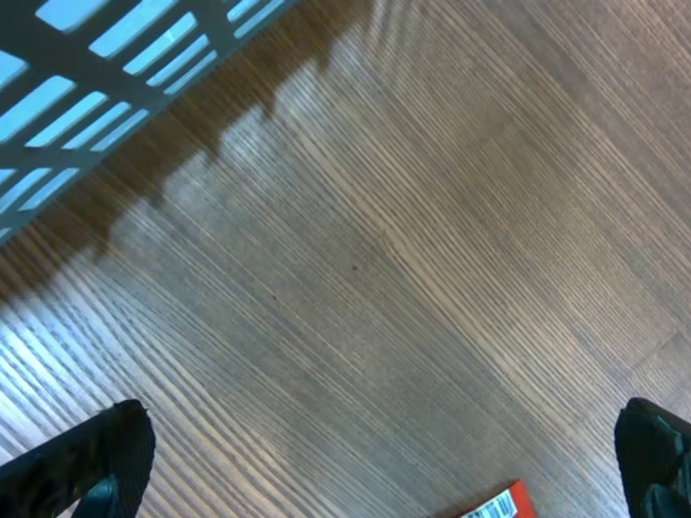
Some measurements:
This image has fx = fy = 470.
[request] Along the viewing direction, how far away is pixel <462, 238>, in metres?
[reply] 0.256 metres
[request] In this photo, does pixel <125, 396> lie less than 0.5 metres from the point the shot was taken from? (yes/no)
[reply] Yes
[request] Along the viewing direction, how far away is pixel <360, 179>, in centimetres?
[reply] 25.2 centimetres
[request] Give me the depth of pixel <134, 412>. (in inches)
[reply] 3.7 inches
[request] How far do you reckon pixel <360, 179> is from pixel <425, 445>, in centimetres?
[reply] 15.5 centimetres
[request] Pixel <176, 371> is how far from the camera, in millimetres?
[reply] 257 millimetres
